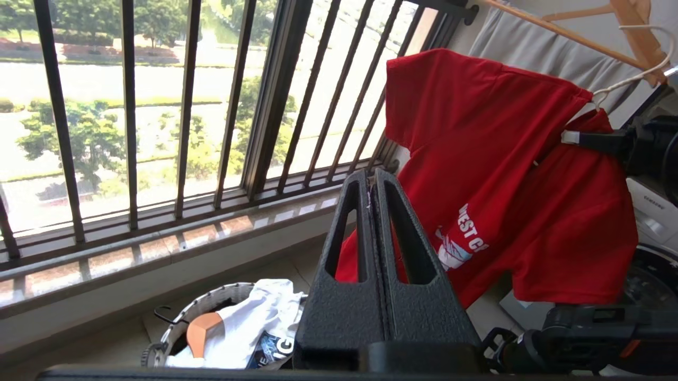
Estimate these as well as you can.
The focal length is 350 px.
Quick one: the point at (27, 170) or the point at (265, 46), which is farther out from the camera? Answer in JSON. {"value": "point at (265, 46)"}
Where along the depth axis is the point at (317, 18), counting from the camera in m? Round it. Answer in JSON. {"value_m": 1.01}
Give the depth of the point at (276, 113) relative to the camera. Use m. Round it. Answer in JSON. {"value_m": 1.08}
